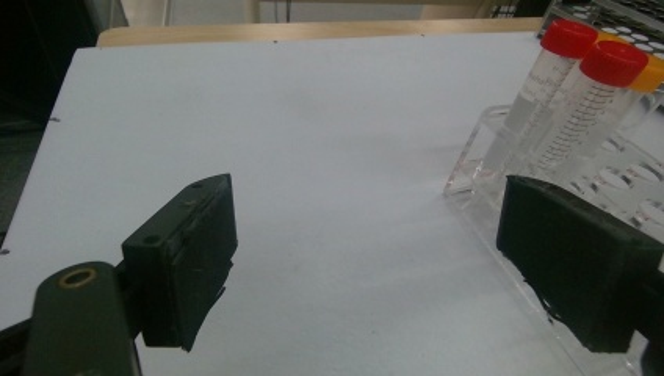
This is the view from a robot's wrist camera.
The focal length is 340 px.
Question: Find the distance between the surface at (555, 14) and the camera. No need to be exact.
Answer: 46 cm

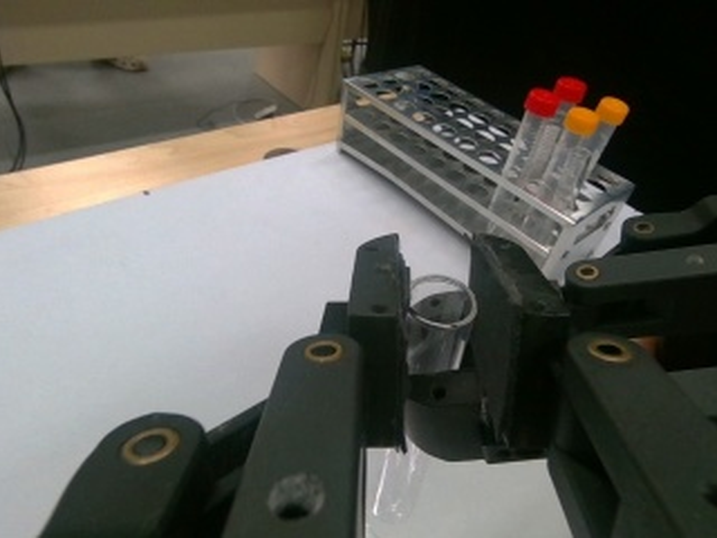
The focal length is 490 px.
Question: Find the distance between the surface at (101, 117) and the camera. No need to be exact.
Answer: 184 cm

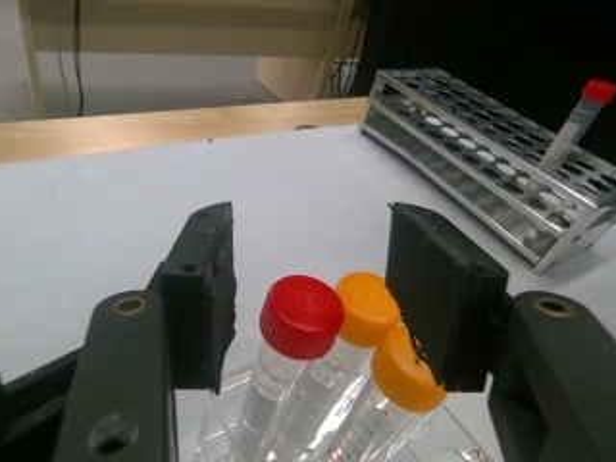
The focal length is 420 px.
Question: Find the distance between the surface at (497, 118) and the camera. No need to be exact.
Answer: 42 cm

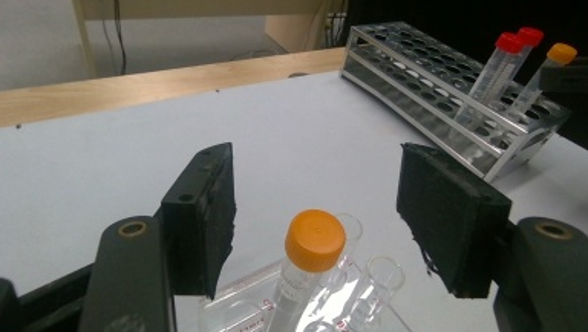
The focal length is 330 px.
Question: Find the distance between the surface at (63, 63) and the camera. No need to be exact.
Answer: 162 cm

